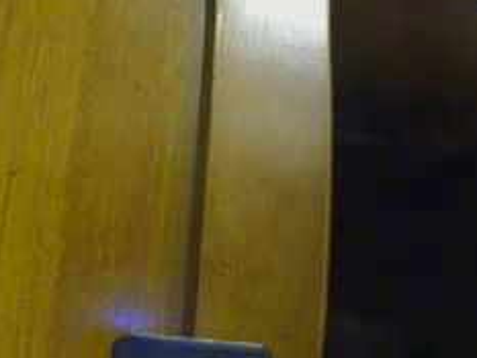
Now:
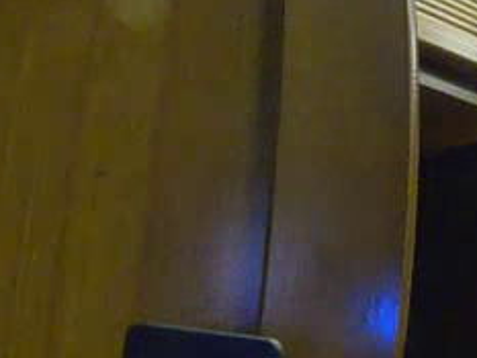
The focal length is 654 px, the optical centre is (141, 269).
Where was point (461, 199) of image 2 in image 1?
out of view
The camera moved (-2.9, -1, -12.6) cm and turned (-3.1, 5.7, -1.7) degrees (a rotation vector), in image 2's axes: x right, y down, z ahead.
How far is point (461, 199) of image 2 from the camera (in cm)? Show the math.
In image 1: out of view, so can't triangulate
Depth by eye: about 52.3 cm
